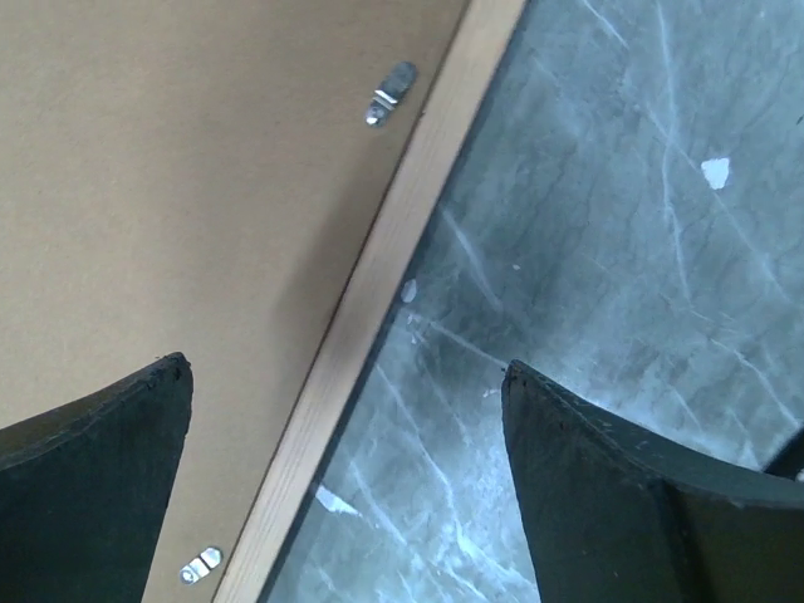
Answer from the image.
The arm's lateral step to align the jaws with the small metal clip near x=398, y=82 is 1.5cm to the right.
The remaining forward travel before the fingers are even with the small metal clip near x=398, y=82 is 9.3cm.
